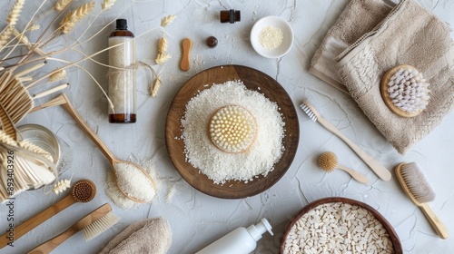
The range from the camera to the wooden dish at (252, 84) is 113.1 centimeters.
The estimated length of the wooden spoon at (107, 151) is 22.7 centimeters.
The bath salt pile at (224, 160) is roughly 17.1 centimeters across.
